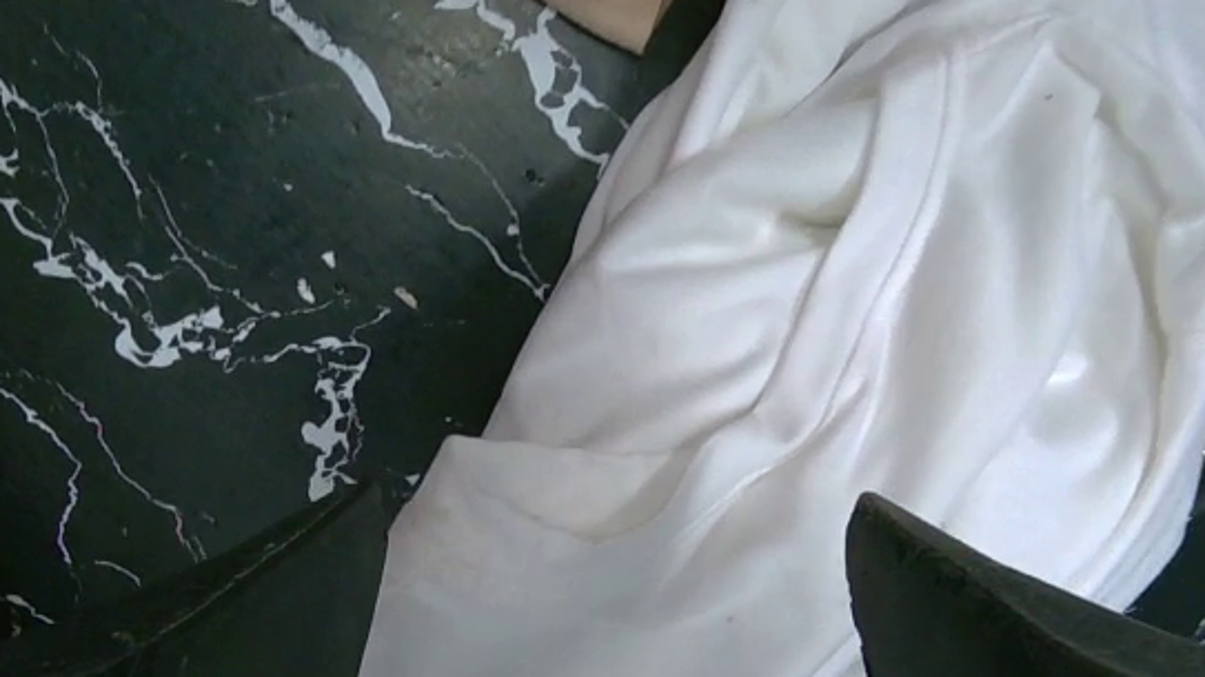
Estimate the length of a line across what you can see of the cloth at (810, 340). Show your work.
Actual size ≈ 18.3 cm
Edge pixels: (588, 208), (1170, 554)
Size in the image = sqrt((1170 - 588)^2 + (554 - 208)^2) = 677 px
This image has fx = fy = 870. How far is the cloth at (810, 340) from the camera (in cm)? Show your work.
Distance = focal length * actual size / size in the image = 870 * 18.3 / 677 = 23.5 cm
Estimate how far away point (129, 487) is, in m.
0.26
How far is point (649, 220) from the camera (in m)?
0.21
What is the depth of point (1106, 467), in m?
0.21
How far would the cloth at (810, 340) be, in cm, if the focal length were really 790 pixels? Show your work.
Distance = focal length * actual size / size in the image = 790 * 18.3 / 677 = 21.4 cm
